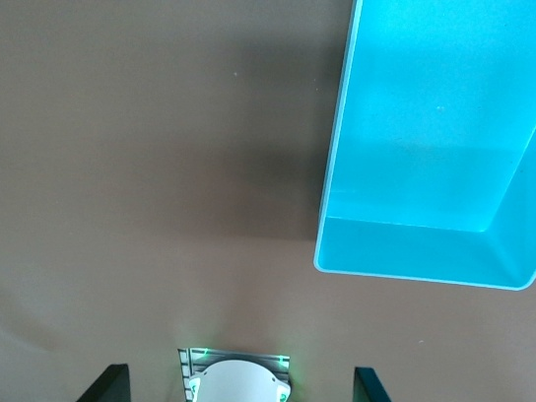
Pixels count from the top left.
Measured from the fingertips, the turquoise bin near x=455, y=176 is 394 millimetres away.
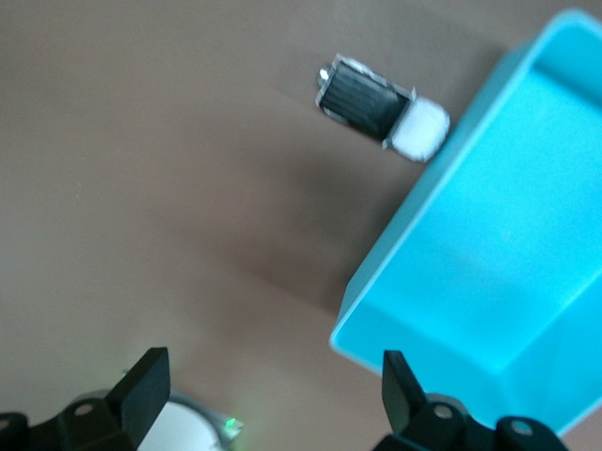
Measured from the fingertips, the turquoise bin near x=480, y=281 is 323 millimetres away.
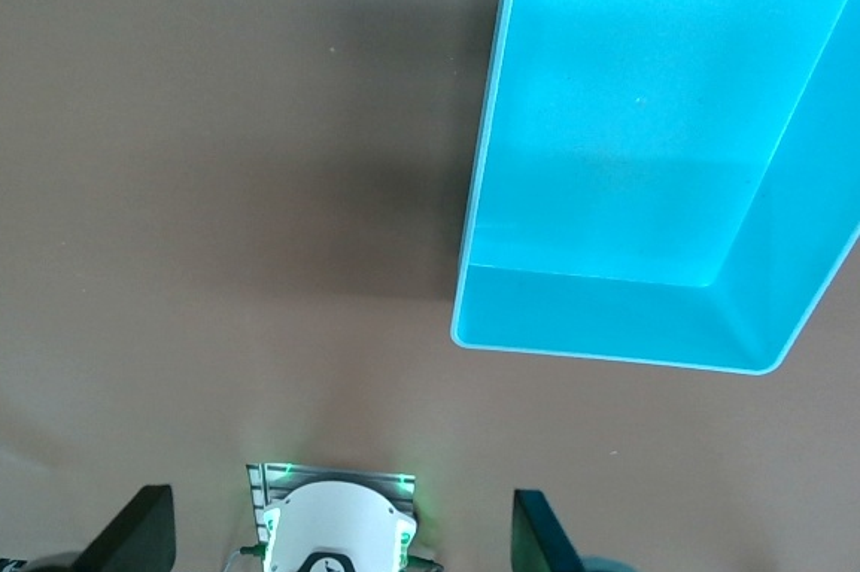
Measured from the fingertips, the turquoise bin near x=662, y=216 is 395 millimetres away.
